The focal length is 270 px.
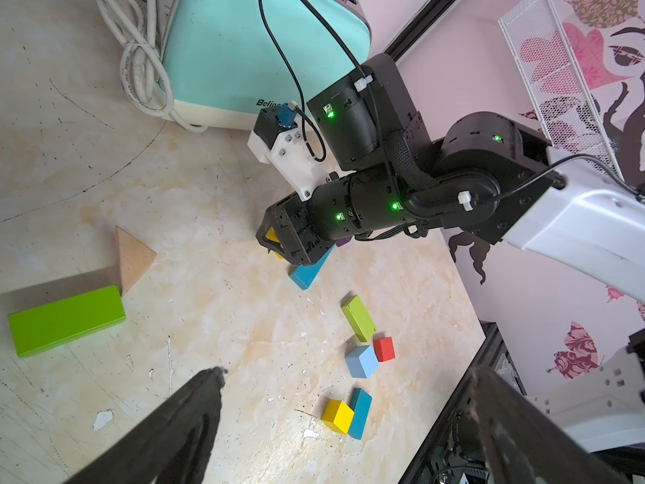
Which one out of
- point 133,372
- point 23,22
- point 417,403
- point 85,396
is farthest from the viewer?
point 417,403

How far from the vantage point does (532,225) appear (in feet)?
0.55

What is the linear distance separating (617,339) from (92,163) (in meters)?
0.94

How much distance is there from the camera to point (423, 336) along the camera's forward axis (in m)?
0.51

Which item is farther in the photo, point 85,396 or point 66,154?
point 66,154

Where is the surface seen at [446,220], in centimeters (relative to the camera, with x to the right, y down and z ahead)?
(9.0, -1.5, 18.9)

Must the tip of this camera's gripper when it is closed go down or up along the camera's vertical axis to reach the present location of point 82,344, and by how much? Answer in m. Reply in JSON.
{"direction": "down", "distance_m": 0.032}

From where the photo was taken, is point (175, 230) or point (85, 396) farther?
point (175, 230)

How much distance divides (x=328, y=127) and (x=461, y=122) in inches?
3.99

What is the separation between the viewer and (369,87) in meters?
0.18

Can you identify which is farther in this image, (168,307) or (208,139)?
(208,139)

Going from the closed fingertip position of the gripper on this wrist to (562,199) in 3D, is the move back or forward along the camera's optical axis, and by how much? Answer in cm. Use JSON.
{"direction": "forward", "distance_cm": 5.6}

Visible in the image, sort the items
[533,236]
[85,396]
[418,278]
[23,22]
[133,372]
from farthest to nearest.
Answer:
1. [418,278]
2. [23,22]
3. [133,372]
4. [85,396]
5. [533,236]

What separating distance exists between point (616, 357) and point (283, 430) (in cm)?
36.0

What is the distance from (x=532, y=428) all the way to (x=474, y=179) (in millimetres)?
135

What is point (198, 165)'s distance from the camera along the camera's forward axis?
0.35 m

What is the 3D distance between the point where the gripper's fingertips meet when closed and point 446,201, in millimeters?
135

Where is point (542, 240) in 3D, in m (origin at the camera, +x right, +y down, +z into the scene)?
(0.149, -0.001, 0.171)

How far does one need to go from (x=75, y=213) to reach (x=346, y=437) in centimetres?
38.0

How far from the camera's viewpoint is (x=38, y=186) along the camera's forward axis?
255mm

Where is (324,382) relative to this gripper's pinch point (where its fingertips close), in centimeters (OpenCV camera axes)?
(-0.3, 12.6, 26.4)

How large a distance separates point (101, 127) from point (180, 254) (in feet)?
0.48

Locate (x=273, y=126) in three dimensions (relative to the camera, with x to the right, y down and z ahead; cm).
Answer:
(-4.6, -10.5, 26.2)

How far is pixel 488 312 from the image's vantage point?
0.71m

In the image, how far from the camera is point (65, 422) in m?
0.23

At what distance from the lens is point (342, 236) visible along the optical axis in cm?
26.7

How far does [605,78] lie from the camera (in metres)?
0.45
